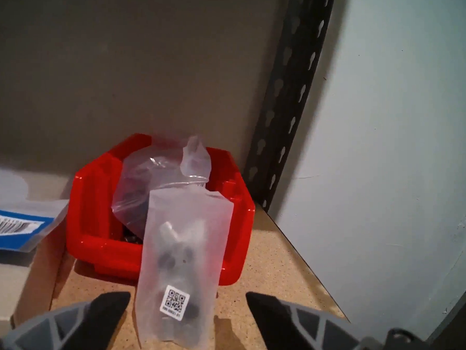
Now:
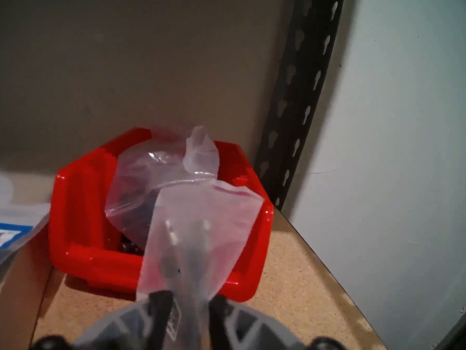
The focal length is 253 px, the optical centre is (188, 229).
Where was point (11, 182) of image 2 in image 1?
[25, 180]
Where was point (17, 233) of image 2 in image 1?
[41, 223]
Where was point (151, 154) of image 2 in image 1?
[152, 159]
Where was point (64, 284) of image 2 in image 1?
[73, 271]
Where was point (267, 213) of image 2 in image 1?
[249, 214]
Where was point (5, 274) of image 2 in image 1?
[33, 256]
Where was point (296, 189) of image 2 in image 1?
[282, 193]
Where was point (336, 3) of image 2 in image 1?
[322, 21]
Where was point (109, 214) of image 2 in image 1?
[115, 210]
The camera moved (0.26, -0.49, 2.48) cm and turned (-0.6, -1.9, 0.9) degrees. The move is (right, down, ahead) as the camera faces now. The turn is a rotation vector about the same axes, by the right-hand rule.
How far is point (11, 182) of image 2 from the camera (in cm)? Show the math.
Same point in image 1: (25, 180)
Lens distortion: too large to triangulate
Estimated depth ≈ 16.3 cm
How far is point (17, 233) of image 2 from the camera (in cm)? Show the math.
Same point in image 1: (41, 223)
Lens distortion: too large to triangulate
Estimated depth ≈ 10.3 cm
